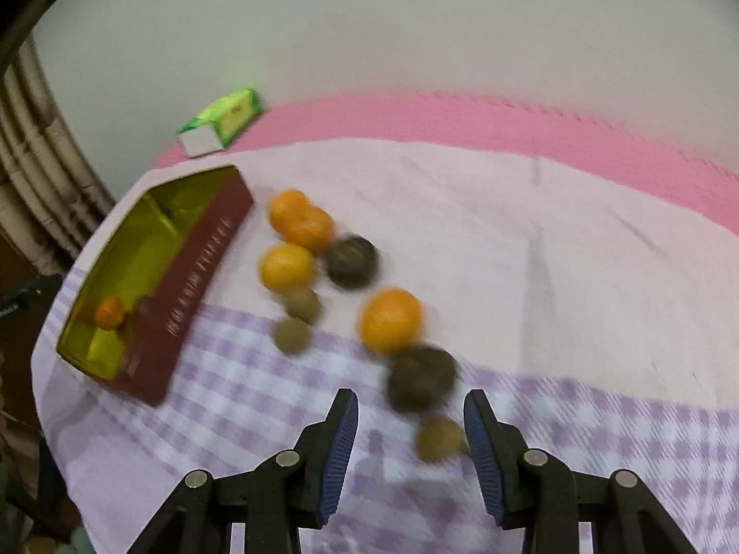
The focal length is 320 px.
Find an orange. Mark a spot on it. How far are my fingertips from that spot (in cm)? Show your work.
Where the fingertips would meet: at (412, 404), depth ~ 12.9 cm
Orange: at (390, 328), depth ~ 16.7 cm
Ahead = object depth - fingertip depth = 16.7 - 12.9 = 3.8 cm
Right of the fingertips ~ -1.1 cm
Down from the fingertips ~ -3.1 cm
Total distance = sqrt(ahead**2 + right**2 + down**2) = sqrt(3.8**2 + (-1.1)**2 + (-3.1)**2) = 5.0 cm
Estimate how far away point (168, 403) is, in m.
0.181
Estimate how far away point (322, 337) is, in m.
0.198
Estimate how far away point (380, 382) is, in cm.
17.9
